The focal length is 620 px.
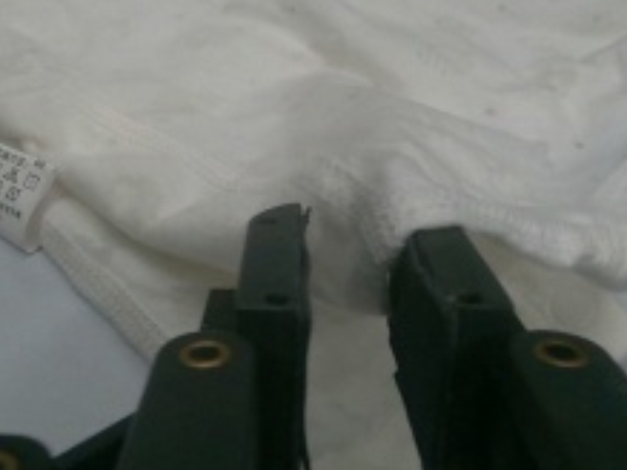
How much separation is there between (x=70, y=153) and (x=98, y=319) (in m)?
0.043

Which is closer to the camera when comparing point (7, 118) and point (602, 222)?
point (602, 222)

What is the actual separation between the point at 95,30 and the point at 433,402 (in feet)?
0.513

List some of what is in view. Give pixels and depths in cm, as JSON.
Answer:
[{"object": "small white printed care label", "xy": [12, 193], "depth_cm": 13.8}]

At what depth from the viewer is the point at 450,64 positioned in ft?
0.638

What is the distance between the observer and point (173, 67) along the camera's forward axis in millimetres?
179

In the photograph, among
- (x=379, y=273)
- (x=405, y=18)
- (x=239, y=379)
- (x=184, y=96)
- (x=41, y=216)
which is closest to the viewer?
(x=239, y=379)

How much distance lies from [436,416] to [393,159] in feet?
0.142

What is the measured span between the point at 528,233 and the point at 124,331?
0.266 feet

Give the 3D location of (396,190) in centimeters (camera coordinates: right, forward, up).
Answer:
(1.3, 9.7, 0.7)

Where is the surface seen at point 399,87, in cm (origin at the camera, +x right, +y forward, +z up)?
(2.5, 18.6, 4.4)

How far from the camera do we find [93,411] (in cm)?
11.7

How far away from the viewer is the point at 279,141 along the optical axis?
15.4 centimetres

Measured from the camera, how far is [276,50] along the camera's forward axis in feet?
0.626

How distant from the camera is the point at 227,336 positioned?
0.073 meters

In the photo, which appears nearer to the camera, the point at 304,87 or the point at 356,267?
the point at 356,267

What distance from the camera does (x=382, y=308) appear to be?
0.100 meters

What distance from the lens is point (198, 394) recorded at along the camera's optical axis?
0.207ft
